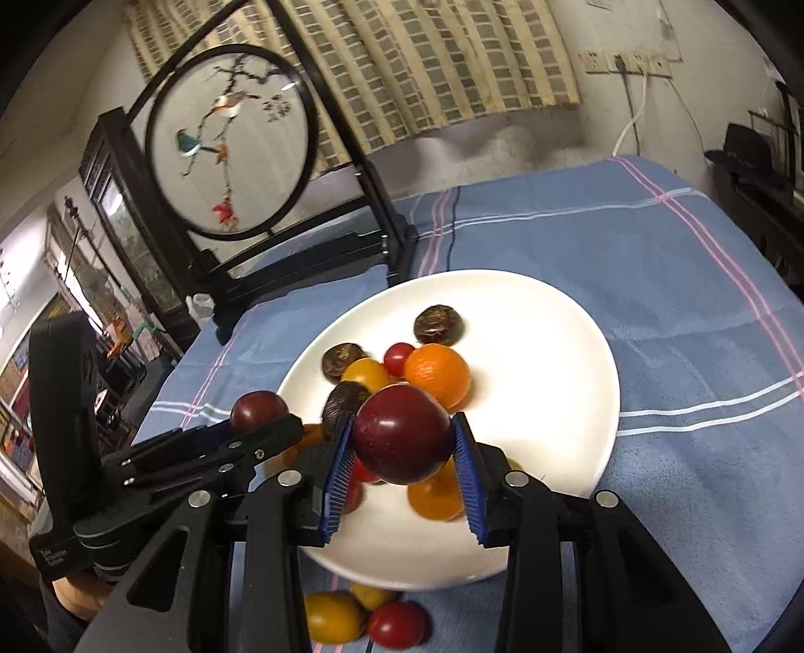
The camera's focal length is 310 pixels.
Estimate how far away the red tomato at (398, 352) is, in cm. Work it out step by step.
True size ≈ 2.6 cm
Edges: (390, 373), (403, 342)
Size in pixels = √((403 − 390)² + (373 − 342)²) = 34 px
Depth = focal length × true size / size in pixels = 310 × 2.6 / 34 = 23.7 cm
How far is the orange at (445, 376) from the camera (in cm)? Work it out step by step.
True size ≈ 4.5 cm
Edges: (411, 352), (468, 392)
Size in pixels = √((468 − 411)² + (392 − 352)²) = 70 px
Depth = focal length × true size / size in pixels = 310 × 4.5 / 70 = 19.9 cm
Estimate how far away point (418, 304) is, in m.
0.292
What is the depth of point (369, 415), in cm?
10.3
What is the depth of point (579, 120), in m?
0.660
